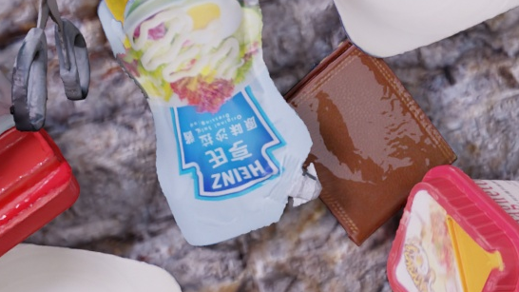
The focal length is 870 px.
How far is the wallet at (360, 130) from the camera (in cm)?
63.6
